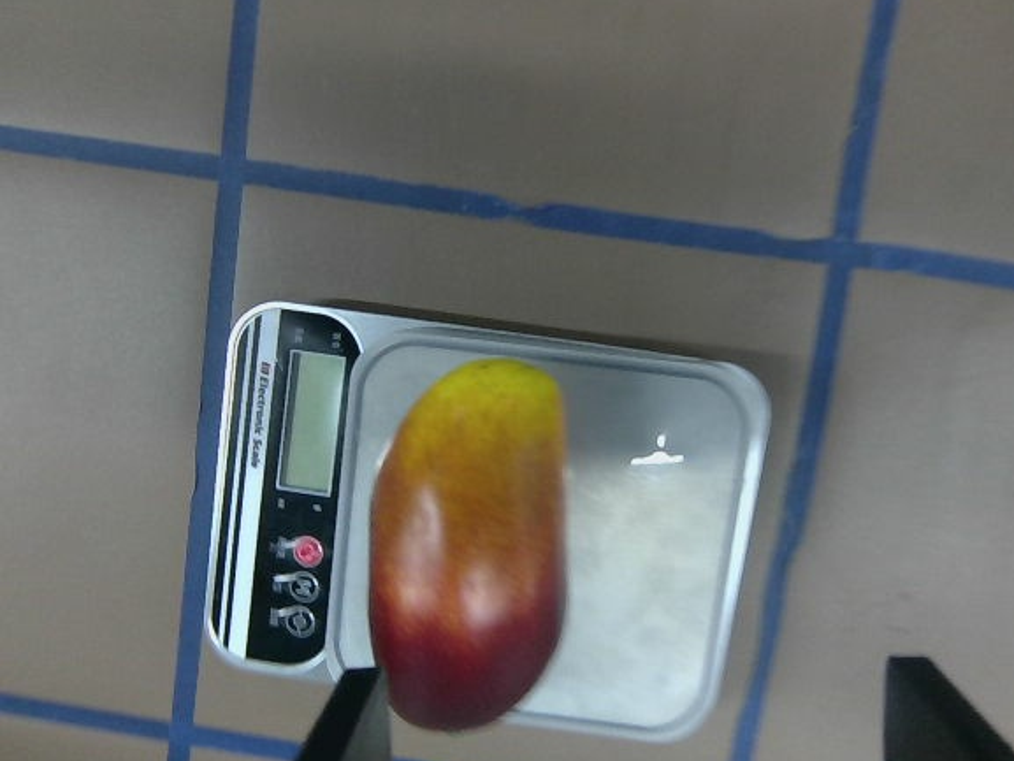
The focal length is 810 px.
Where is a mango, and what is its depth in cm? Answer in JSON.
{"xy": [489, 635], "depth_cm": 24.4}
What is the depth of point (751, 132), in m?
0.313
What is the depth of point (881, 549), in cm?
33.0
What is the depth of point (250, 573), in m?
0.317
